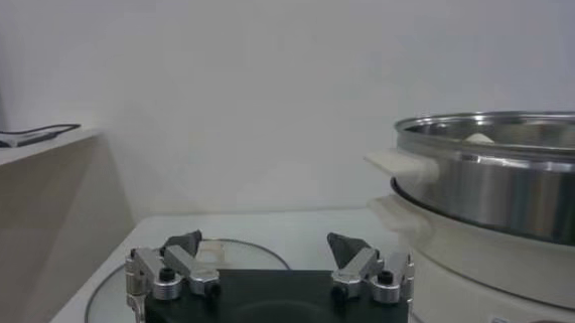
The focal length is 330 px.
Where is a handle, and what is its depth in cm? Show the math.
Location: (412, 166)
Opposite edges: (365, 156), (438, 174)
Apparent size = sqrt((438 - 365)^2 + (174 - 156)^2) = 75 px
Physical size ≈ 7.7 cm
Depth = focal length * physical size / apparent size = 330 * 7.7 / 75 = 33.9 cm
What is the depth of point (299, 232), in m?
0.620
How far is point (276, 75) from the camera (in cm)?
67.4
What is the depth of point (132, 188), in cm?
73.5
